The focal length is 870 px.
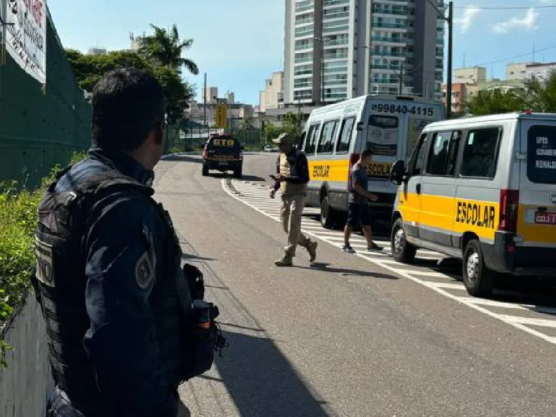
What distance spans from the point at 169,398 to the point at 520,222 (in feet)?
26.7

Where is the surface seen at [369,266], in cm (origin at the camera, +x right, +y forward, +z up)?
(138, 1325, -88)

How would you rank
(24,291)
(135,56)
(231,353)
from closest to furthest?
(24,291) < (231,353) < (135,56)

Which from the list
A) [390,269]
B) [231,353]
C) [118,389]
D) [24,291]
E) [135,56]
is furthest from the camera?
[135,56]

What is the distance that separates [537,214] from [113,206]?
27.4 feet

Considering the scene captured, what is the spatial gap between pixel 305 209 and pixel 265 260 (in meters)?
12.8

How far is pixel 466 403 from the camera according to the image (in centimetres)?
616

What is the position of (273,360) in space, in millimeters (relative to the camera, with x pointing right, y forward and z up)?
(-41, 7271, -1271)

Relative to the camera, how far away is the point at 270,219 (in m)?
21.1

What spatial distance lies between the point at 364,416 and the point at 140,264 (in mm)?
3865

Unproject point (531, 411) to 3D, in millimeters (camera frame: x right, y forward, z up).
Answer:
(1752, 6050, -1401)

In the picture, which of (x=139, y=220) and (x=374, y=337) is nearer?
(x=139, y=220)

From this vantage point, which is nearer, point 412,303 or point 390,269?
point 412,303

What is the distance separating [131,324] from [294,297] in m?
8.07

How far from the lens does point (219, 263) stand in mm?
12912

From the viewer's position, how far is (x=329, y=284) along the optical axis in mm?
11302

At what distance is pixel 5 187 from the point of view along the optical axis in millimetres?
9497

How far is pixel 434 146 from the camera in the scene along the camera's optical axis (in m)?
12.4

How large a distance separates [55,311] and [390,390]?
4.33 metres

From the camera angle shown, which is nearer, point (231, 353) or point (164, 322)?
point (164, 322)

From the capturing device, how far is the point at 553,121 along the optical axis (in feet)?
33.1

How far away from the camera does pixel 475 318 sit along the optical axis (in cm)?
938

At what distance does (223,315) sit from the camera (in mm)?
9082
